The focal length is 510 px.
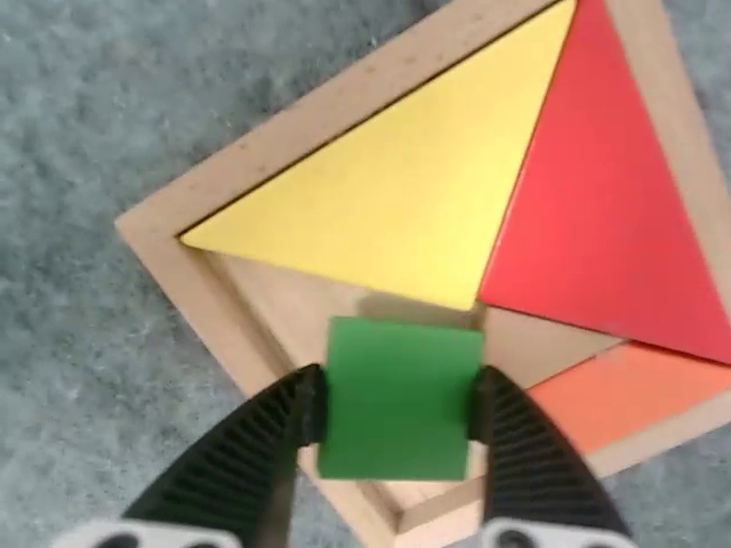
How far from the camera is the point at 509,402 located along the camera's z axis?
105mm

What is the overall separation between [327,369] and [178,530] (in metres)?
0.051

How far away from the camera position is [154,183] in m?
0.120

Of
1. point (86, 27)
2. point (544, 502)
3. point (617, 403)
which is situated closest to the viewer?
point (544, 502)

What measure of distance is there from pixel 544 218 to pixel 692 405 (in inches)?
2.66

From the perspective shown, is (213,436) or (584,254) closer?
(213,436)

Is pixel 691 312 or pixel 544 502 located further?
pixel 691 312

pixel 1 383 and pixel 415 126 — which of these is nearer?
pixel 415 126

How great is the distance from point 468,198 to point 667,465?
0.353 ft

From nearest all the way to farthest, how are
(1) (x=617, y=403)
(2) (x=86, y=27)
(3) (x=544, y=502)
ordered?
1. (3) (x=544, y=502)
2. (2) (x=86, y=27)
3. (1) (x=617, y=403)

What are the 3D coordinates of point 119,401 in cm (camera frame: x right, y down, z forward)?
(-7.2, 3.5, 14.3)

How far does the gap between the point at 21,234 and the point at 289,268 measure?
0.065 metres

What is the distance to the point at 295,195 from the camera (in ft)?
0.381

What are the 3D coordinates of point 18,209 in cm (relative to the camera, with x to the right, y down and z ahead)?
(-8.5, -1.5, 12.3)

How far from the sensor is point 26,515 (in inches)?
6.29

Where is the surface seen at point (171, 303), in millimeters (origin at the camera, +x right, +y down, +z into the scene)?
(-53, 7, 133)

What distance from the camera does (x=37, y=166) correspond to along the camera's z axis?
0.119m

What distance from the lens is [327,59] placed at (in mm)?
111

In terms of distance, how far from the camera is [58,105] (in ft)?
0.374

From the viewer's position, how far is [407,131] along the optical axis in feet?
0.368

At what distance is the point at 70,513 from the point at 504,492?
144 mm

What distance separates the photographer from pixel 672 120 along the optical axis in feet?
0.368

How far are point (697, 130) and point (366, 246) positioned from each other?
0.077m
